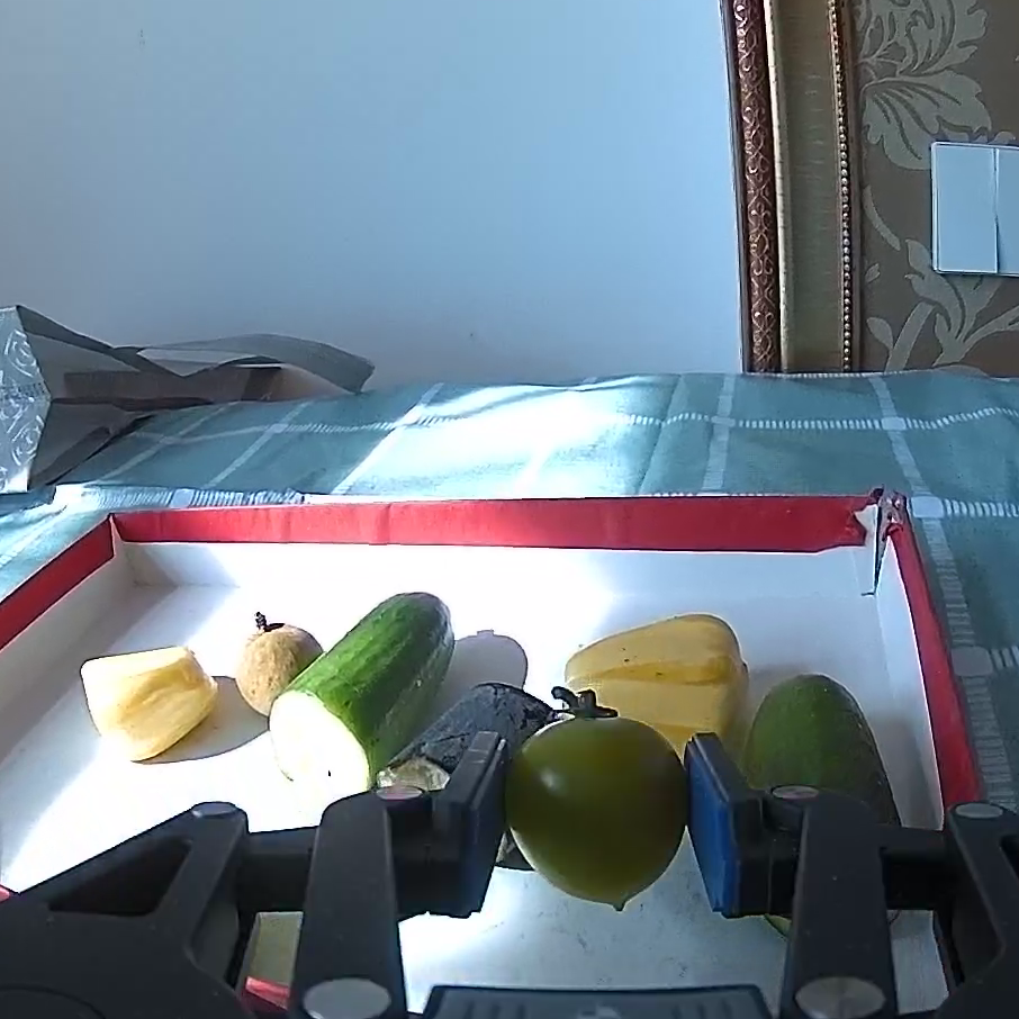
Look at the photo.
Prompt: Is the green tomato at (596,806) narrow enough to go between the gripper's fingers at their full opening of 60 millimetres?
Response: yes

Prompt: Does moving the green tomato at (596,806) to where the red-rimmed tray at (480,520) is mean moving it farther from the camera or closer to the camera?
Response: farther

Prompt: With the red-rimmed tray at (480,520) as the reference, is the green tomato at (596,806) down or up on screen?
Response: down

